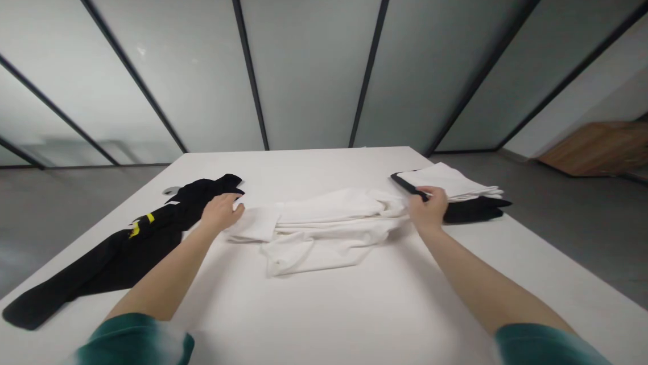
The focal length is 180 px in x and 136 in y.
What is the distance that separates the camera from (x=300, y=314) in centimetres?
29.6

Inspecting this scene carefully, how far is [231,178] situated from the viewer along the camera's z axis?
652mm

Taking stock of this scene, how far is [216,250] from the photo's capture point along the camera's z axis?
1.279 ft

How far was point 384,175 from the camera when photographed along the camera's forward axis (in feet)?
2.48

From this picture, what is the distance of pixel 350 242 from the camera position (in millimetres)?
425

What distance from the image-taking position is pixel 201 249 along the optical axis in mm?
304

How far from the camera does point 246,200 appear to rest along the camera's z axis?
0.55 metres

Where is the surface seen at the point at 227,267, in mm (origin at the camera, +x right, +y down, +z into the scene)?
(-219, 255, 353)

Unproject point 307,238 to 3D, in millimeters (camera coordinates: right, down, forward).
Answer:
(-42, 180, 419)

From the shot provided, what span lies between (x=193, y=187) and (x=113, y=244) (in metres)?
0.31

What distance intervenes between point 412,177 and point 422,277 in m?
0.41

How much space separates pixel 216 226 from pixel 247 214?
137mm

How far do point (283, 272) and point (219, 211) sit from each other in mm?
224

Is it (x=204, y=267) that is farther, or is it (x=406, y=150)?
(x=406, y=150)

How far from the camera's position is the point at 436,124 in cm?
224.4

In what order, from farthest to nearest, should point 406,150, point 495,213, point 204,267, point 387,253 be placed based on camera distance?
1. point 406,150
2. point 495,213
3. point 387,253
4. point 204,267

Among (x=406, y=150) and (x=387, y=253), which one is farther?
(x=406, y=150)

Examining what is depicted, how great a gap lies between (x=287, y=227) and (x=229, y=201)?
173mm

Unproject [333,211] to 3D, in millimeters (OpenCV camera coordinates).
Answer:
(22, 111, 506)

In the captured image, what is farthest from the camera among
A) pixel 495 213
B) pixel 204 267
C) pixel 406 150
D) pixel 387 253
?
pixel 406 150

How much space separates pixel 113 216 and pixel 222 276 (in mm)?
490

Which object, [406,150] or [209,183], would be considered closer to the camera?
[209,183]

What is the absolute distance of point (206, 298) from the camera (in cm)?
29.1
